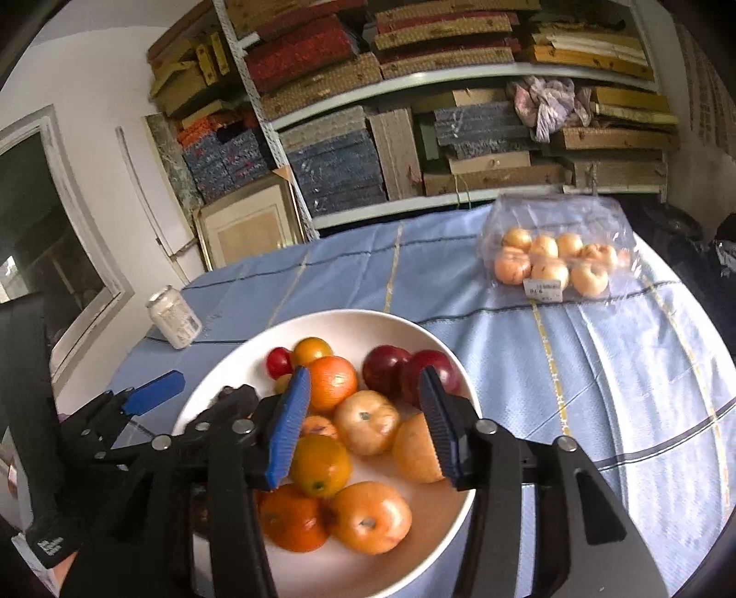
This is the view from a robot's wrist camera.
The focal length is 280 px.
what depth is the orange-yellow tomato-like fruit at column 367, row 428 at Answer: Approx. 16.3 centimetres.
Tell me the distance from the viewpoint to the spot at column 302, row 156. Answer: Approx. 112.2 centimetres.
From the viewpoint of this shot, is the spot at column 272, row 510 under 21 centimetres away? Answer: Yes.
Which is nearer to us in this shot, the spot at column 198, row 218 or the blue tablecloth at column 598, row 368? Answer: The blue tablecloth at column 598, row 368.
